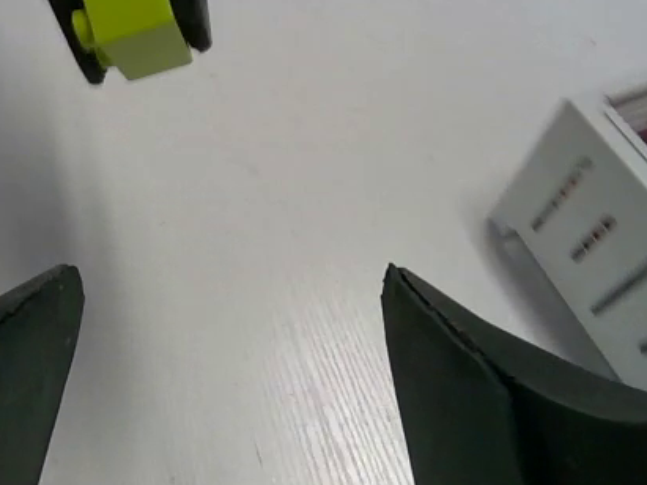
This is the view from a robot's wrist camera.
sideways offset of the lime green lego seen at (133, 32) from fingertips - Left 0.023 m.
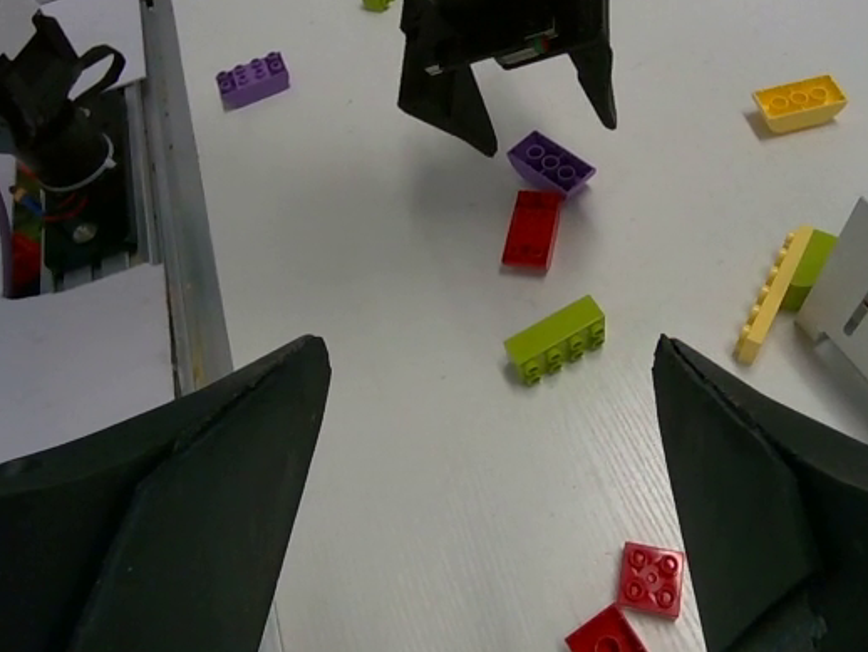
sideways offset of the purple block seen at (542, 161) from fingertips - Right 0.022 m.
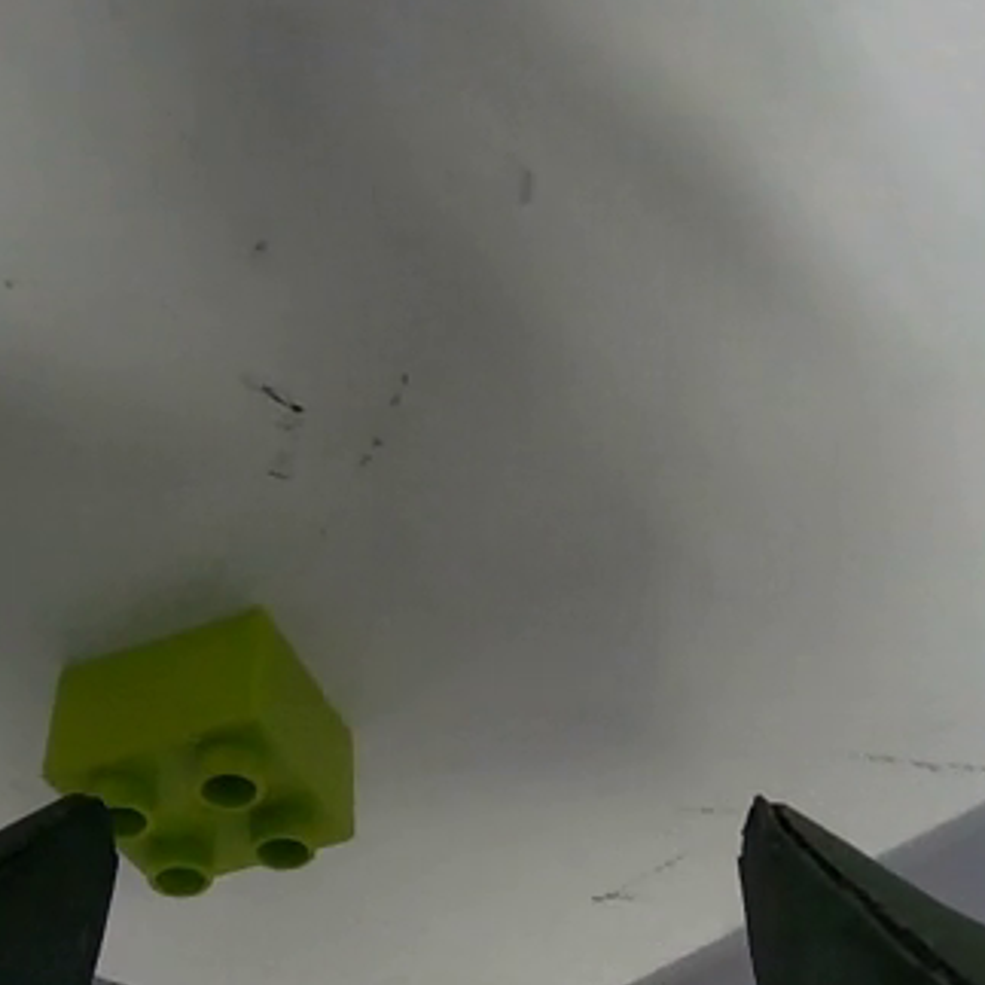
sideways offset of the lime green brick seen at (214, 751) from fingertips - Left 0.027 m.
